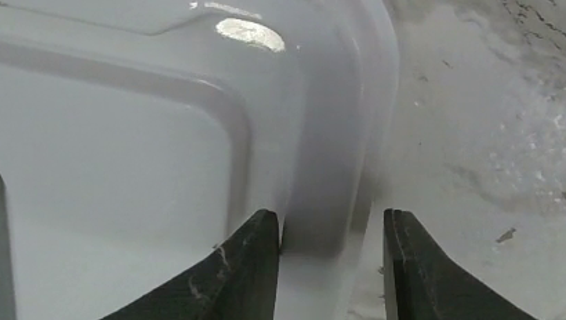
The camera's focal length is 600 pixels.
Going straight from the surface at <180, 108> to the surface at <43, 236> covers 5.6 cm.
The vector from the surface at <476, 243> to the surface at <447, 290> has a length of 7.5 cm.
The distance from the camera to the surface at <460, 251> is 16.2 cm.
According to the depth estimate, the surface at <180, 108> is 14.3 cm from the camera.
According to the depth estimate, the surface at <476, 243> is 16.0 cm from the camera.
